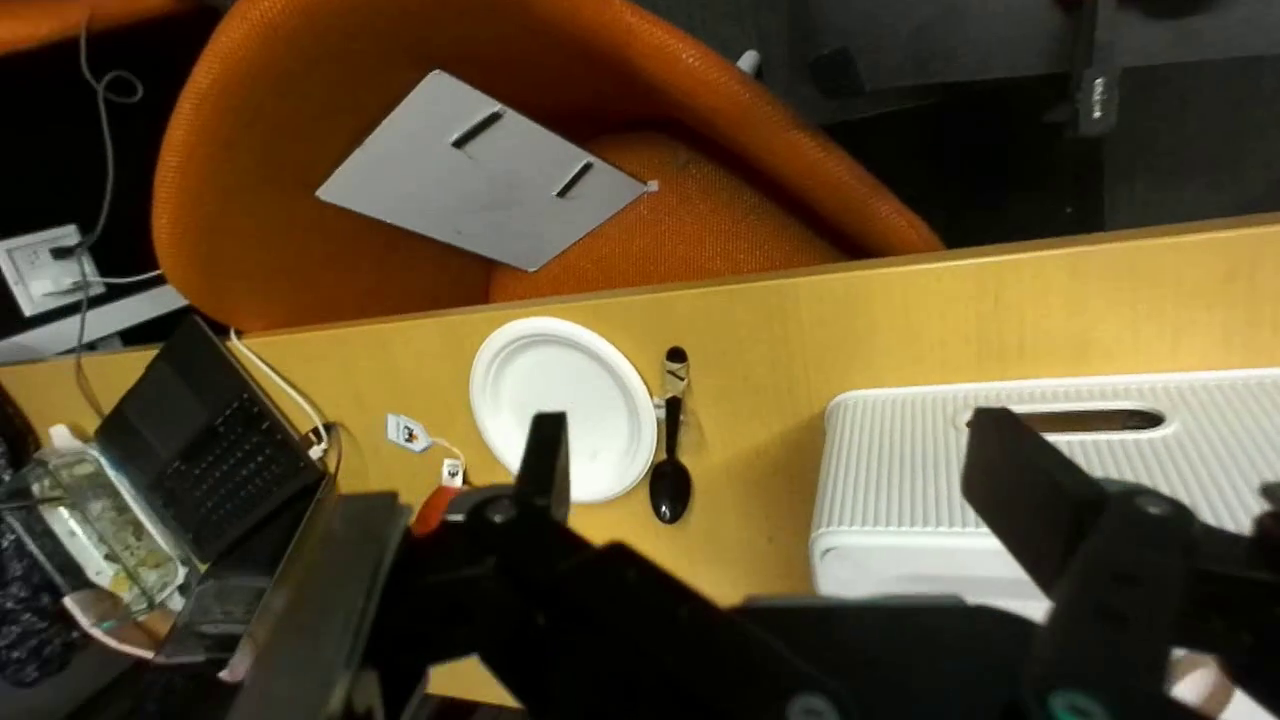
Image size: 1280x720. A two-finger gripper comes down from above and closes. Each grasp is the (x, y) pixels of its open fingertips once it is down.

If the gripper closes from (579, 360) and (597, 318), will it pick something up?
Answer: Yes

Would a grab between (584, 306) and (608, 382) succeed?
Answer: No

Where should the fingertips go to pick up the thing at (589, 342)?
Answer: [[490, 321], [522, 357]]

